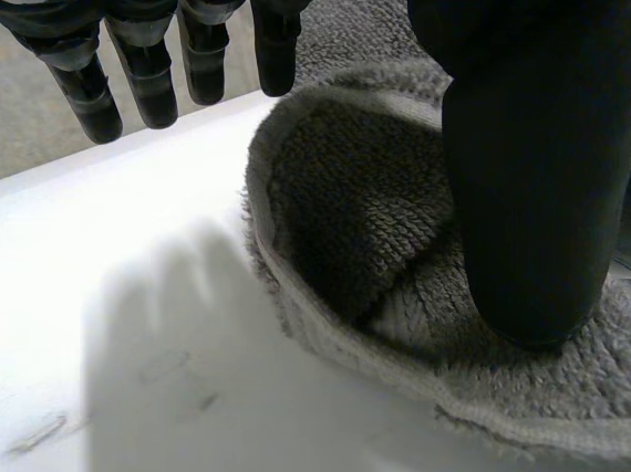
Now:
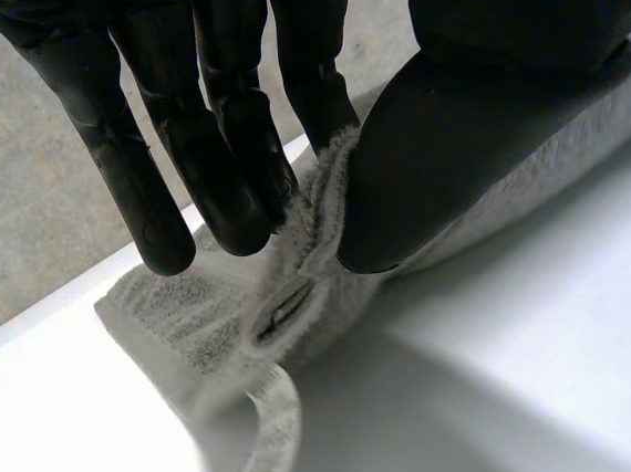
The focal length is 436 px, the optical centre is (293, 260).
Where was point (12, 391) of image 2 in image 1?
out of view
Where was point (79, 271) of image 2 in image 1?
[15, 169]
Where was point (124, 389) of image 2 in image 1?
[55, 282]
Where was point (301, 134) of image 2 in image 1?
hidden
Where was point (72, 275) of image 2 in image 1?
[7, 172]
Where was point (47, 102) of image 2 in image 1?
out of view
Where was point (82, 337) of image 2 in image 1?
[12, 230]
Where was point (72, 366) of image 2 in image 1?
out of view
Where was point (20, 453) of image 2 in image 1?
out of view
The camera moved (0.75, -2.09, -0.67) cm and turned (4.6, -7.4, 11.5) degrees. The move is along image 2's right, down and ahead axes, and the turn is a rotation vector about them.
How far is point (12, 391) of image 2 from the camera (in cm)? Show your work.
Match in image 1: out of view, so can't triangulate
Depth ≈ 33.5 cm
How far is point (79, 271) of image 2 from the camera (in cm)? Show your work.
Match in image 1: (15, 169)
Lens distortion: small
Corrected for the turn = (15, 169) rotated by (-4.6, 7.4, -11.5) degrees = (82, 257)
Disparity in y = 257 - 271 = -14 px
Pixels from centre = 257 - 260 = -3 px
Depth = (focal length * move down - pixels from centre * move ahead) / disparity = (436 * (-2.09) - (-3) * (-0.67)) / (-14) = (-911.24 - 2.01) / (-14) = -913.25 / (-14) = 65.2 cm
